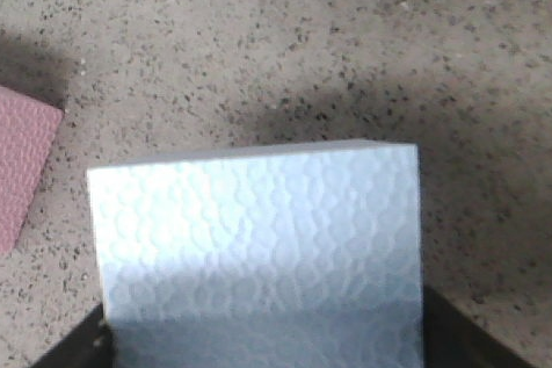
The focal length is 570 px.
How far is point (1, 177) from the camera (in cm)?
20.5
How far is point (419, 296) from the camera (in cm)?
10.5
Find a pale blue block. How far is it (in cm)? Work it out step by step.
Pixel: (260, 267)
Endpoints: (109, 320), (420, 297)
Size in the image = sqrt((420 - 109)^2 + (320 - 297)^2) = 312 px
Physical size: about 5.6 cm
Depth = focal length * physical size / size in the image = 570 * 5.6 / 312 = 10.2 cm
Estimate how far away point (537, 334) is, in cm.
19.0
